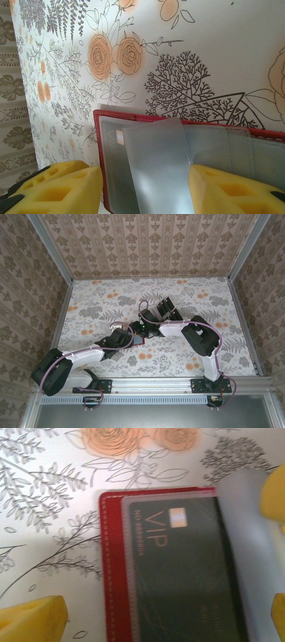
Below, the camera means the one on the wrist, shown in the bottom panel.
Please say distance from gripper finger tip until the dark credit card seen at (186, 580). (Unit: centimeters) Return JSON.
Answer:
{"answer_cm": 1.8}
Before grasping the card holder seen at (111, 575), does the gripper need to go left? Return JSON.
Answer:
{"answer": true}
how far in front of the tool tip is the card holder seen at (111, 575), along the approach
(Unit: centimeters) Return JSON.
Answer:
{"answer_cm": 1.6}
